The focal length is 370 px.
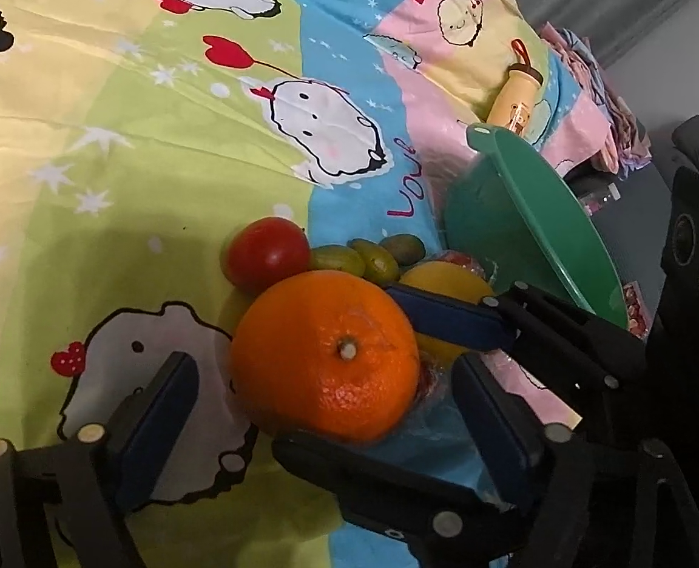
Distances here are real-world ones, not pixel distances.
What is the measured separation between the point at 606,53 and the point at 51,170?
1.721 metres

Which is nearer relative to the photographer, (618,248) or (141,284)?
(141,284)

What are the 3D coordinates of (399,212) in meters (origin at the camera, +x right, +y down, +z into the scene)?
(0.034, -0.048, 0.248)

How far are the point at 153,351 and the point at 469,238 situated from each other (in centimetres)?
20.4

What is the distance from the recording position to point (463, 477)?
0.552 ft

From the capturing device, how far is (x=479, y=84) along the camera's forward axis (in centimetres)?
53.9

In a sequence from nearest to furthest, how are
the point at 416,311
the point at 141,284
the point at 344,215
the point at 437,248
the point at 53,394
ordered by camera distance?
the point at 53,394 → the point at 141,284 → the point at 416,311 → the point at 344,215 → the point at 437,248

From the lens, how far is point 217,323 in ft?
0.440

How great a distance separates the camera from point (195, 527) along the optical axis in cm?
9.0

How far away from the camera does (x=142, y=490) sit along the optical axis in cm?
6.8

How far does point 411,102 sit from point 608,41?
137.8cm

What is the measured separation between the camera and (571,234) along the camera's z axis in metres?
0.344

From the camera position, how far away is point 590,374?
0.113 meters

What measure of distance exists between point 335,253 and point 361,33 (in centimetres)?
41.3

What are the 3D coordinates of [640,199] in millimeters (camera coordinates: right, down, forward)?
(762, -201, 731)

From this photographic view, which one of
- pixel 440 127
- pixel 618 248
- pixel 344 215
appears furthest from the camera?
pixel 618 248

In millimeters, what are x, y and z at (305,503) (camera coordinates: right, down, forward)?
(-15, 80, 118)

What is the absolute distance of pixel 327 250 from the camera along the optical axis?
17.3 cm

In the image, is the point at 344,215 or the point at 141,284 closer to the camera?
the point at 141,284

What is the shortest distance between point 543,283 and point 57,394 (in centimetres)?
23.9

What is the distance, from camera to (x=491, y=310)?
14.3 cm

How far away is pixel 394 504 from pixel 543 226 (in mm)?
363
